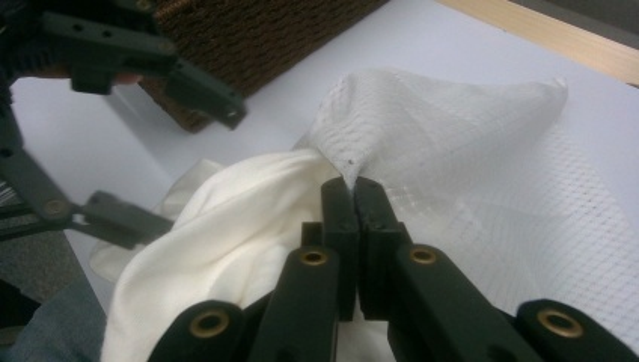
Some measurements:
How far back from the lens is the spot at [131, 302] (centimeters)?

9.7 cm.

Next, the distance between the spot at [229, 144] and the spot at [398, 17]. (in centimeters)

Looks like 26.5 cm.

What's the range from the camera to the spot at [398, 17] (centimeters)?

Maybe 40.7 cm.

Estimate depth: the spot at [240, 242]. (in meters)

Approximately 0.117 m.

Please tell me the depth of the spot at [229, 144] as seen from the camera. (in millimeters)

Depth: 321 mm.

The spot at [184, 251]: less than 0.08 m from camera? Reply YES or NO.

NO.

